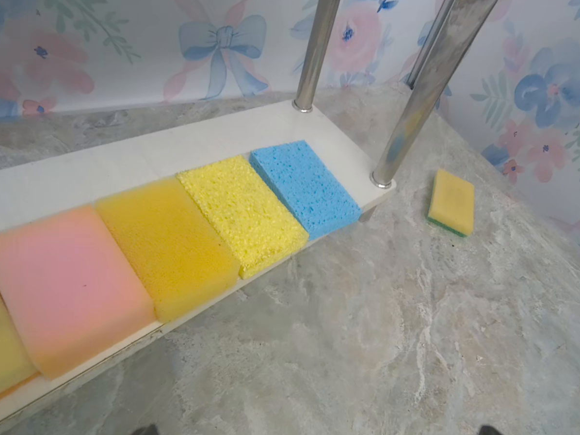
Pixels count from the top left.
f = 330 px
1. Pulled directly away from the camera, would the dull yellow sponge near (450, 212) lead the way ahead of the pale yellow sponge near (263, 234)?
(A) no
(B) yes
(B)
2. Suppose someone exchanges the positions of the dull yellow sponge near (450, 212) and the pink sponge near (75, 297); where would the pink sponge near (75, 297) sit relative to the dull yellow sponge near (450, 212) in the photo, right or left?
(A) right
(B) left
(A)
3. Which side of the pale yellow sponge near (263, 234) is the inner side, facing the pink sponge near (75, 297), in the image, left or right?
(A) left
(B) right
(A)
4. Scanning the photo from top to bottom, which of the dull yellow sponge near (450, 212) or the pink sponge near (75, 297) would you reach last?
(A) the dull yellow sponge
(B) the pink sponge
(B)
5. Sweeping your eyes across this photo in one direction, from which side, right or left, should you start so that the pale yellow sponge near (263, 234) is seen before the dull yellow sponge near (450, 212)?
(A) right
(B) left
(B)
